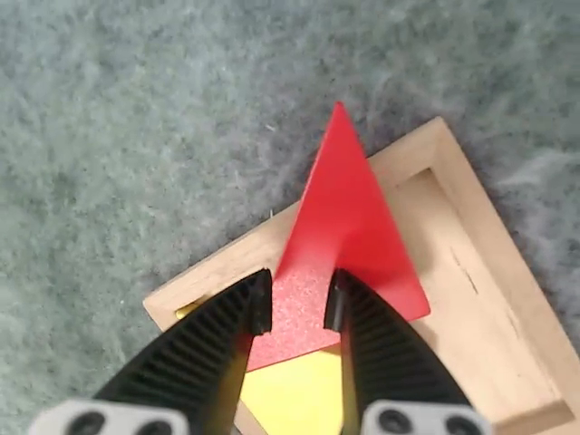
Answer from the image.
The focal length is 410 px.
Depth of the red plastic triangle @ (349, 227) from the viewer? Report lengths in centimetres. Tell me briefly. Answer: The red plastic triangle @ (349, 227) sits about 12 cm away.
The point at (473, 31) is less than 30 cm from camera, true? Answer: Yes.
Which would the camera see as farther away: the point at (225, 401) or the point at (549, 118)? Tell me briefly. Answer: The point at (549, 118) is more distant.
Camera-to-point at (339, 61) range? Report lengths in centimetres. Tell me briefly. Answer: Around 12 cm.
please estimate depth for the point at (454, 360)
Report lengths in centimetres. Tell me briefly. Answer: Roughly 15 cm.
